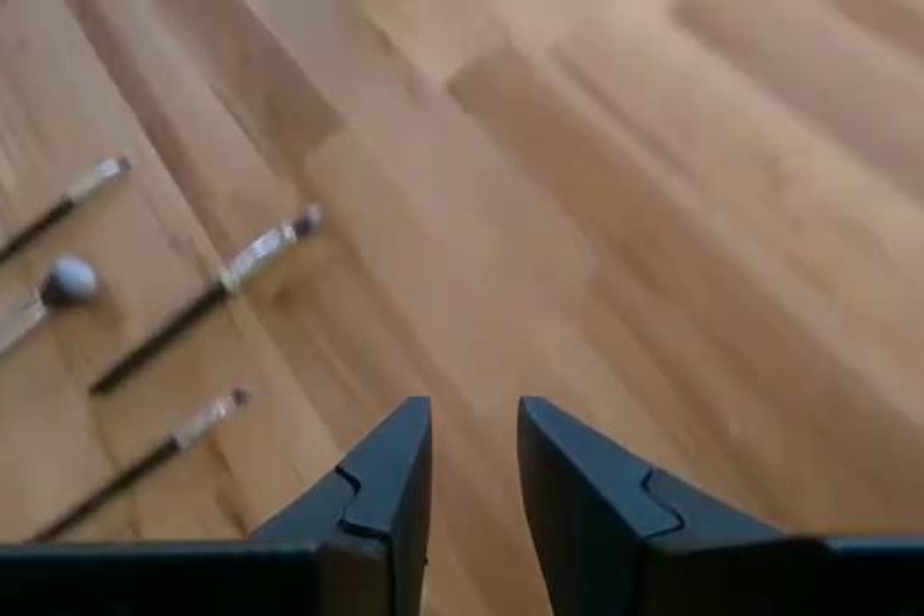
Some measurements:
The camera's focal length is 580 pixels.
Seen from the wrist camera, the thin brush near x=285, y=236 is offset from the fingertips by 7.5 cm left.
